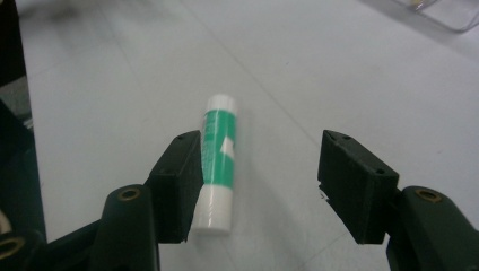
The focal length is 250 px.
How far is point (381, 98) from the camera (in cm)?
19.0
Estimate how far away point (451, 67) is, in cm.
19.5
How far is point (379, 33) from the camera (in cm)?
22.5
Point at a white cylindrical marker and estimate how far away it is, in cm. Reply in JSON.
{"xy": [211, 219], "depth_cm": 14.1}
